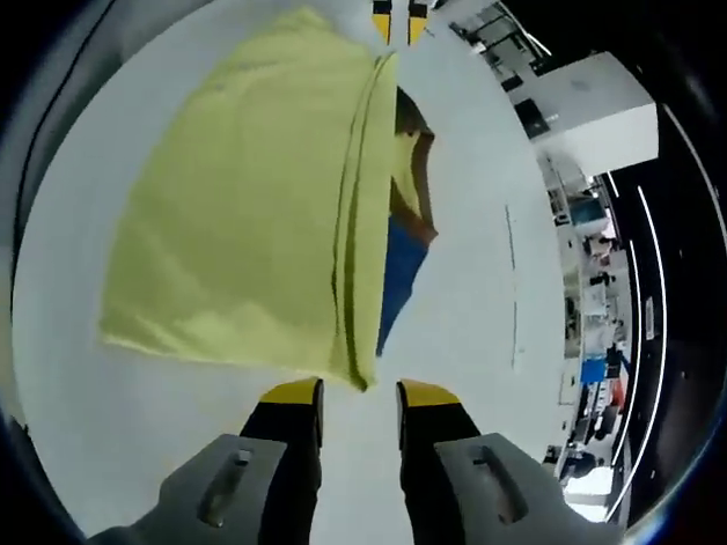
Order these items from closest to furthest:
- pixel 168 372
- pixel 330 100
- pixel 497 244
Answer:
pixel 168 372 → pixel 330 100 → pixel 497 244

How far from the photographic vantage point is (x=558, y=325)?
55.3 cm

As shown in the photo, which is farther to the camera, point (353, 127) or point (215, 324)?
point (353, 127)

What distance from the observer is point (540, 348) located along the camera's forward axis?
0.409 m

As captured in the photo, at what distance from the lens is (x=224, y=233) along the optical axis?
118 mm

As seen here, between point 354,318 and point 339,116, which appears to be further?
point 339,116

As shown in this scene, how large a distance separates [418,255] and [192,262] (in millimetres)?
167

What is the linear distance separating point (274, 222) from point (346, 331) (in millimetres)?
79

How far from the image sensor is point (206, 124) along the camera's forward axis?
113 millimetres

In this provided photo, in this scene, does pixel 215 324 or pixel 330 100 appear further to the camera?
pixel 330 100

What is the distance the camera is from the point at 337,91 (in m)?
0.184

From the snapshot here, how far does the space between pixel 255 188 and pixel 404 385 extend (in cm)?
13.4

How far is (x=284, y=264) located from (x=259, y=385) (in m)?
0.072

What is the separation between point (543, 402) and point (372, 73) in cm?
74.6

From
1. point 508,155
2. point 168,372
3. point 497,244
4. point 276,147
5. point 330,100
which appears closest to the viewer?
point 168,372

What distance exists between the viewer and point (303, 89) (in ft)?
0.537

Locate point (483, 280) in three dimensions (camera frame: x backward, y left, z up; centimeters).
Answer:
(-27.7, -14.7, -1.0)

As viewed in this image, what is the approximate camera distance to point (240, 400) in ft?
0.363

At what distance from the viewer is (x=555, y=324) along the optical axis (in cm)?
51.9

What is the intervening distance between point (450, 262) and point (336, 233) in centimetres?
13.5

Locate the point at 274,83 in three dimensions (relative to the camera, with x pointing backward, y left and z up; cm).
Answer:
(-14.8, 7.2, 15.6)

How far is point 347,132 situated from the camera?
182 millimetres

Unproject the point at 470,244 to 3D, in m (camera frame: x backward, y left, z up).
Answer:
(-0.271, -0.127, 0.033)
